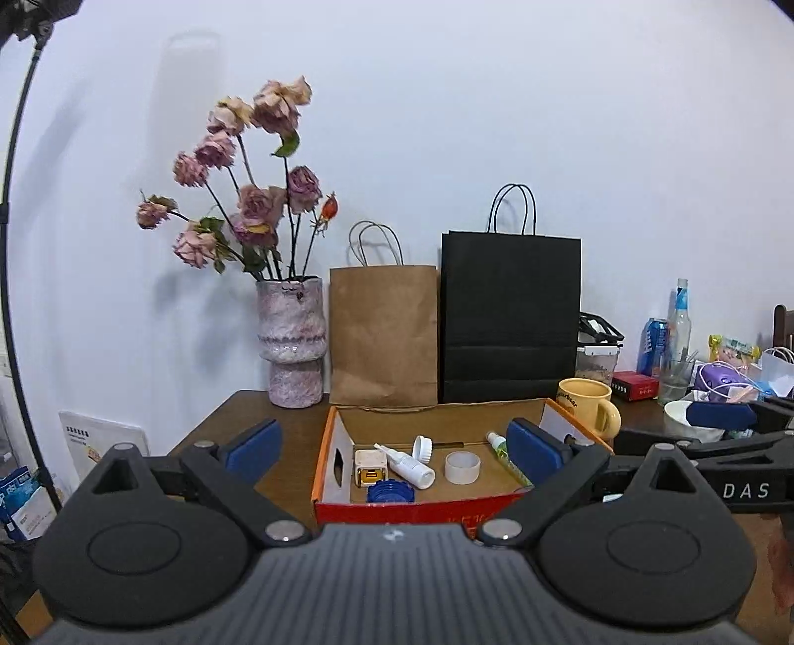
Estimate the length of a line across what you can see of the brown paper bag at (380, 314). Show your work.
Actual size: about 20.6 cm
Endpoints: (329, 314), (436, 315)
Apparent size = sqrt((436 - 329)^2 + (315 - 314)^2) = 107 px
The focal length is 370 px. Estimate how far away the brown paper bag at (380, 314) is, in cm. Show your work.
Depth = focal length * actual size / apparent size = 370 * 20.6 / 107 = 71.2 cm
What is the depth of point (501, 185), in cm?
68.9
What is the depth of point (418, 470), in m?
0.424
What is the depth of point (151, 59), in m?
0.622
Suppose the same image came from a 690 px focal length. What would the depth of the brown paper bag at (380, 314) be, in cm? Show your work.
Depth = focal length * actual size / apparent size = 690 * 20.6 / 107 = 132.8 cm
